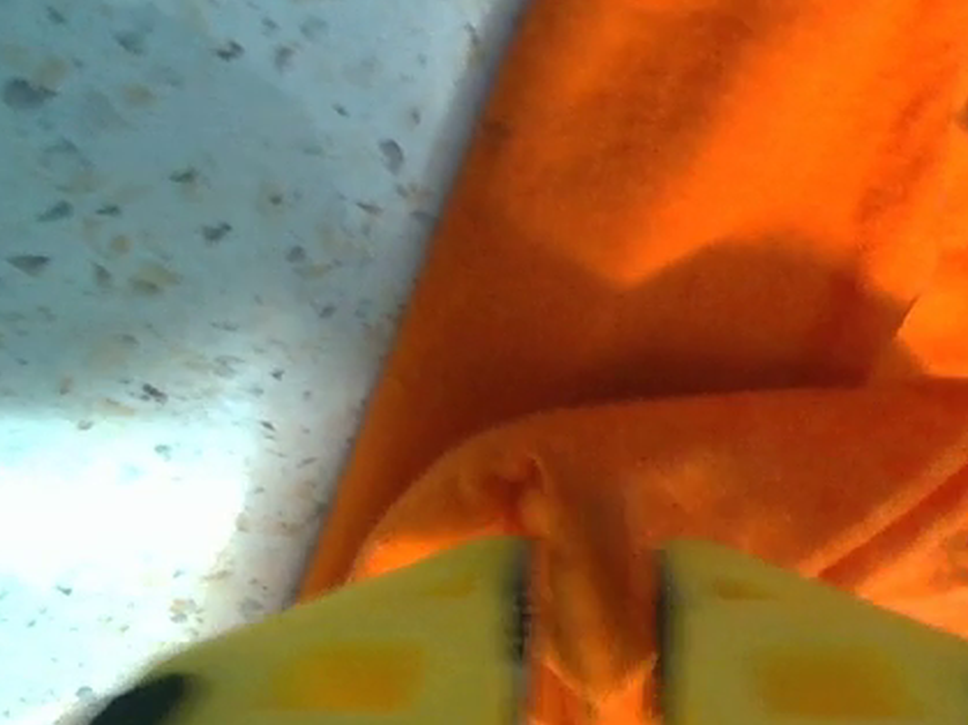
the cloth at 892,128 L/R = right
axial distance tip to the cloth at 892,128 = 2.3 in
